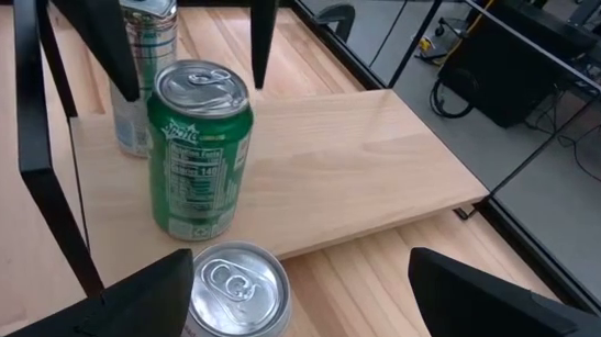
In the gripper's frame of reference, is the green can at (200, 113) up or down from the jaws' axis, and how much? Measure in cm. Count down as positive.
-3.2
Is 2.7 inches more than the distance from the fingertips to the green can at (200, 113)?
No.
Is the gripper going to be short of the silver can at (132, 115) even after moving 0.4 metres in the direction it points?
No.
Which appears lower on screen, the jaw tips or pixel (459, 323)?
Pixel (459, 323).
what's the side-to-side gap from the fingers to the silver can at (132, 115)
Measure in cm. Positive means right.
-12.5
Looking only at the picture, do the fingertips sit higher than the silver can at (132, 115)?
No.
